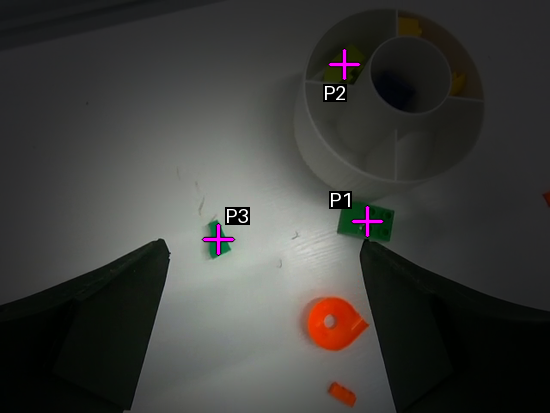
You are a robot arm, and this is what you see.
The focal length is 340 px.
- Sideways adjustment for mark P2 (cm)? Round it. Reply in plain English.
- The sideways correction needed to align the end effector with mark P2 is 7 cm right.
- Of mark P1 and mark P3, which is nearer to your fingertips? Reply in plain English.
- Checking mark P1 against mark P3, the one nearer my gripper is mark P3.
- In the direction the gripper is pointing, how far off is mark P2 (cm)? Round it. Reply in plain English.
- Ignoring sideways offset, mark P2 is ahead of the fingertips along the tool axis by 21 cm.
